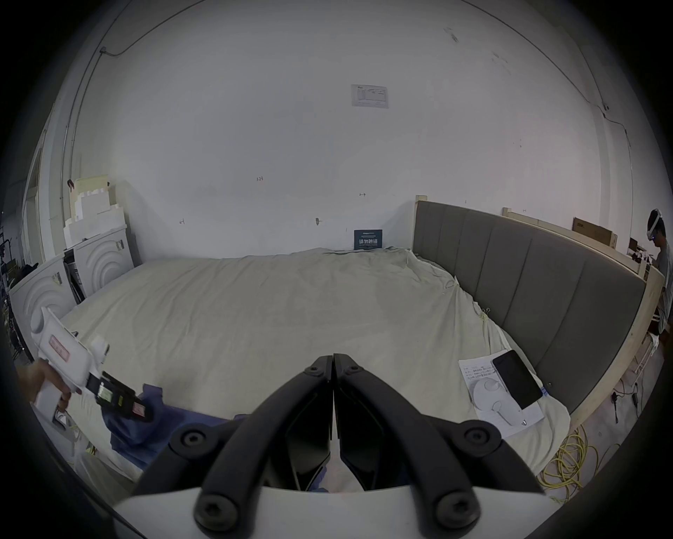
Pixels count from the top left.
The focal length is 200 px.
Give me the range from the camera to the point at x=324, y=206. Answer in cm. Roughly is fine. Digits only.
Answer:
115
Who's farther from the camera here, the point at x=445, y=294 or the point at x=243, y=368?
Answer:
point at x=445, y=294
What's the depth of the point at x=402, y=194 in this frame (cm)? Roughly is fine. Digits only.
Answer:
114
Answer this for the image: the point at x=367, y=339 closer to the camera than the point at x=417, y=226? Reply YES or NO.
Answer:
YES
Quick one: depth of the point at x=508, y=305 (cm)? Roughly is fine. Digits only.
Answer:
40
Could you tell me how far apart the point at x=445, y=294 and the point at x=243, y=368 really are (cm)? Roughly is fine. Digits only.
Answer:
64
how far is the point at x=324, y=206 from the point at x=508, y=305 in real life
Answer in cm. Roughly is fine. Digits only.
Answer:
104
